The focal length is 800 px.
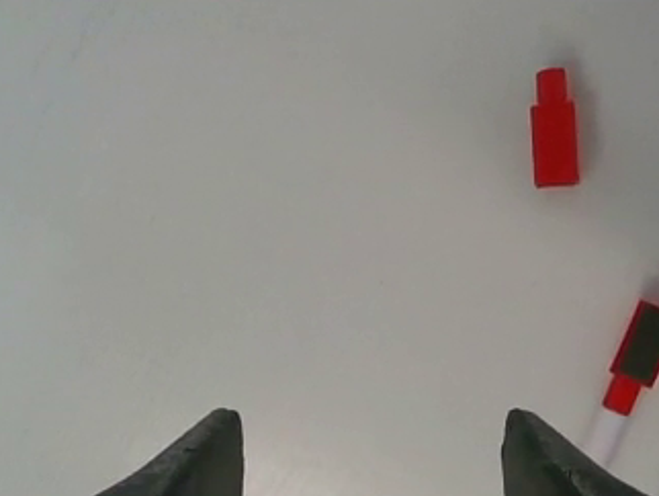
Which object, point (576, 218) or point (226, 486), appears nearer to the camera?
point (226, 486)

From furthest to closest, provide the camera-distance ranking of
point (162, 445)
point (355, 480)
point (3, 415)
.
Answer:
point (3, 415), point (162, 445), point (355, 480)

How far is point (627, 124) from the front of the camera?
9.28 inches

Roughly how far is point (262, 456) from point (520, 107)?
142 mm

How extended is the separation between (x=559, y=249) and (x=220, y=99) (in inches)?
4.86

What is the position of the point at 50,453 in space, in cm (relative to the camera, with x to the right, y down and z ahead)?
(-10.4, 7.7, 29.9)

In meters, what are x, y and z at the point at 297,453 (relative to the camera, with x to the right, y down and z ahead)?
(-0.011, 0.070, 0.267)

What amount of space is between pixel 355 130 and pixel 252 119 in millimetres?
36

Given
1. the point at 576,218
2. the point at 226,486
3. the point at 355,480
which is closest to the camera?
the point at 226,486

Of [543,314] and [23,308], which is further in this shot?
[23,308]

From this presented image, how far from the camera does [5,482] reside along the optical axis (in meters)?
0.30

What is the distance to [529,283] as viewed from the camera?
24.4cm

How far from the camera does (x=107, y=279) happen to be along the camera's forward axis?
29.1cm

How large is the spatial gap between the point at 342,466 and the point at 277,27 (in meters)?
0.15

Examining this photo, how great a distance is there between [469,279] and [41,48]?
0.18 metres

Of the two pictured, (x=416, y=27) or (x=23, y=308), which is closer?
(x=416, y=27)

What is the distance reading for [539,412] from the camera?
0.793ft

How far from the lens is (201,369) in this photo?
27.9 cm

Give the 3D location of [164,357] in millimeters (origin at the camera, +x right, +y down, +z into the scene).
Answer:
(-58, 39, 284)

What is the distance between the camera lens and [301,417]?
0.27 meters

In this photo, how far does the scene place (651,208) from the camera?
23.3cm

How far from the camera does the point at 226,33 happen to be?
0.28 meters
